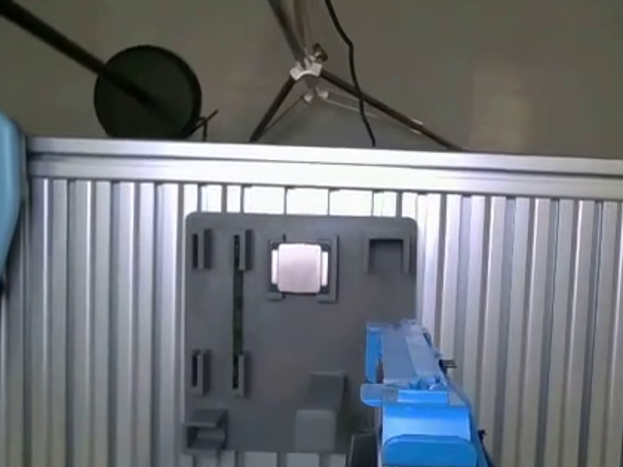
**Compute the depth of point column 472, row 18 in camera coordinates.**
1.321 metres

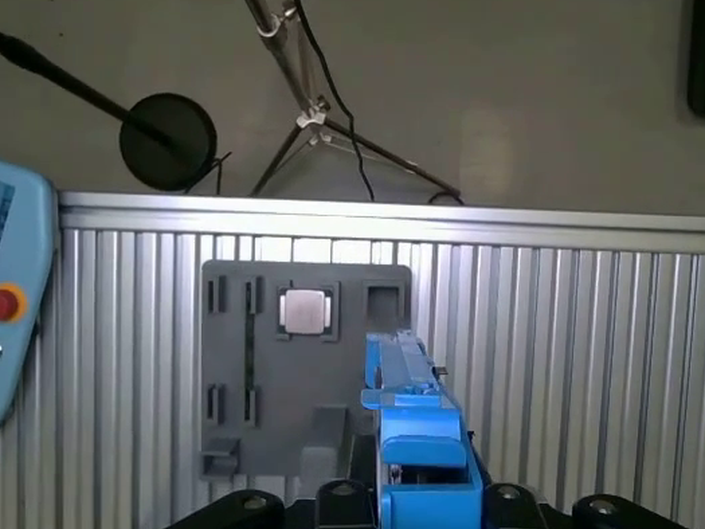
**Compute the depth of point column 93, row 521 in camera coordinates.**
0.539 metres

